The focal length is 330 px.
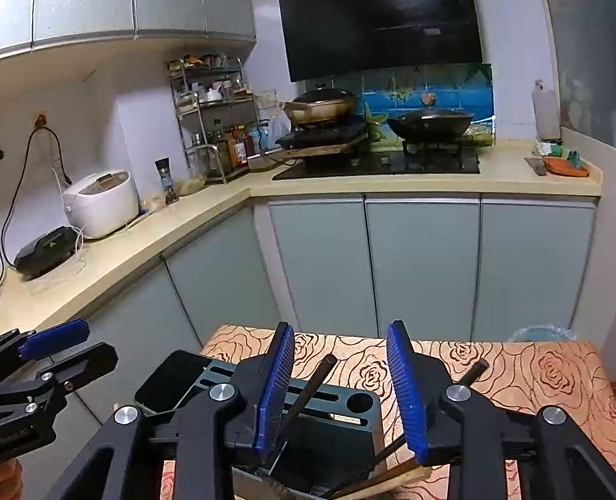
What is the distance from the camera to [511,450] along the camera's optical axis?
0.059 meters

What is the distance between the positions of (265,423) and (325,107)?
47.43 inches

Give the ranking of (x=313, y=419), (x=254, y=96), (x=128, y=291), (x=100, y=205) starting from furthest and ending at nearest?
(x=254, y=96) → (x=100, y=205) → (x=128, y=291) → (x=313, y=419)

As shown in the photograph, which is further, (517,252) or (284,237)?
(284,237)

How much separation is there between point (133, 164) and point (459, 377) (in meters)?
1.287

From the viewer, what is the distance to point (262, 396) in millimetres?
82

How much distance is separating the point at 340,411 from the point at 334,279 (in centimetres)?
102.0

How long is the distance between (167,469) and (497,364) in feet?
1.558

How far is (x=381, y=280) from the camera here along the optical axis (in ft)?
3.727

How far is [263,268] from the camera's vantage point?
4.372 feet

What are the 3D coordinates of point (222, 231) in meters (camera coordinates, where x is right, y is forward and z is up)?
(-0.295, 1.098, 0.064)

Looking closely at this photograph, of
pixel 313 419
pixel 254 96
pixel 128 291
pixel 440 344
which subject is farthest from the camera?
pixel 254 96

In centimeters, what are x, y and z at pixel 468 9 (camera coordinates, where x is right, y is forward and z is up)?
(60.1, 91.0, 96.2)

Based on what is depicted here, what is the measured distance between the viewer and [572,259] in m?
0.780

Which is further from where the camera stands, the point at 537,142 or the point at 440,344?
the point at 537,142

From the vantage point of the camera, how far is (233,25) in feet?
4.226

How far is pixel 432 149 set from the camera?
116.9cm

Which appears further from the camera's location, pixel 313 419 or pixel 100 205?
pixel 100 205

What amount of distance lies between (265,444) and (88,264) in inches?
37.95

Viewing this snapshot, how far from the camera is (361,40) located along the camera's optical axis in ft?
3.809

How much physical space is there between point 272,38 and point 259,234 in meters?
1.035

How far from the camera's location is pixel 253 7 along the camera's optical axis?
4.495 feet

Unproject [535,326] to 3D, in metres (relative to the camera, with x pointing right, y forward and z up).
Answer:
(0.806, 0.934, -0.278)
